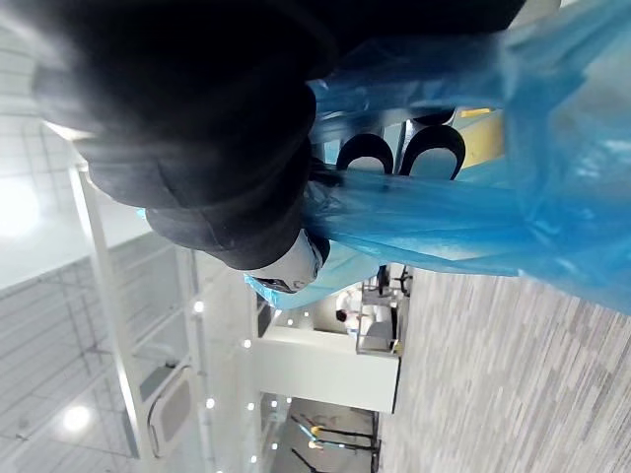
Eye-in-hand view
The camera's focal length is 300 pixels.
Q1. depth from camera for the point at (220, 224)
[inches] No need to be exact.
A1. roughly 2 in

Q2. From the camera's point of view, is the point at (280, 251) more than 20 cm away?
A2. no

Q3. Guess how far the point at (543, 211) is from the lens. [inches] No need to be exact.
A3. roughly 4 in

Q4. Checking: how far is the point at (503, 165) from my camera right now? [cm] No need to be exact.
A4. roughly 12 cm

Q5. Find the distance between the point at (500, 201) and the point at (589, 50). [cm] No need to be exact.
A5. roughly 6 cm

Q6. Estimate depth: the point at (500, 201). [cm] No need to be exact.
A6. roughly 12 cm

